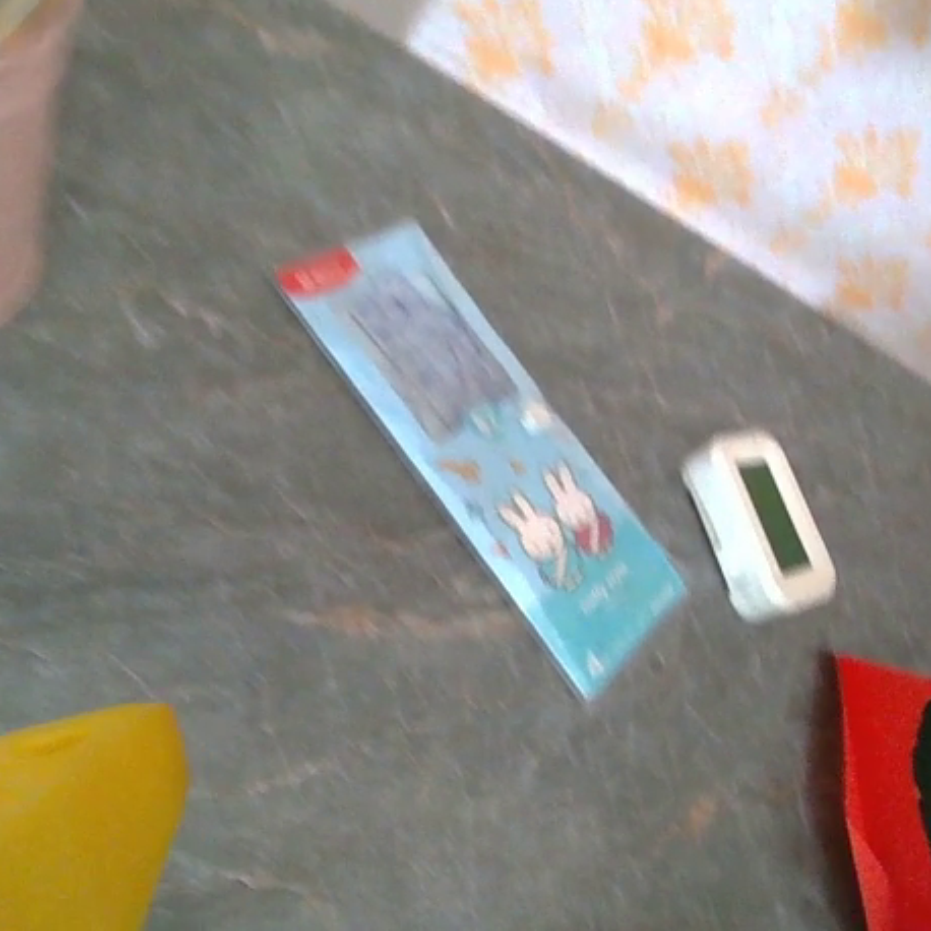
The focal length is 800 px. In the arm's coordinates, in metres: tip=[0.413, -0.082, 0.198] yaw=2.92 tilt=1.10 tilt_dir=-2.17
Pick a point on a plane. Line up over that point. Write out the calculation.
Plane: pixel (875, 769)
Spot straight below the gripper: (180, 839)
Error right in the image: about 0.295 m
Error up in the image: about 0.038 m
Image right, in the arm's axes = (cos(yaw), sin(yaw)) = (cos(2.92), sin(2.92)) = (-0.976, 0.220)
Image up, in the arm's axes = (-sin(yaw), cos(yaw)) = (-0.220, -0.976)
Move = error right * image right + error up * image up = 0.295 * (-0.976, 0.220) + 0.038 * (-0.220, -0.976) = (-0.296, 0.028) m
Target = tip + move = (0.413, -0.082) + (-0.296, 0.028) = (0.117, -0.054) m
Distance to move = sqrt((-0.296)^2 + 0.028^2) = 0.297 m
Lined up to begin with (within 0.02 m)? 0.297 >= 0.02, so no
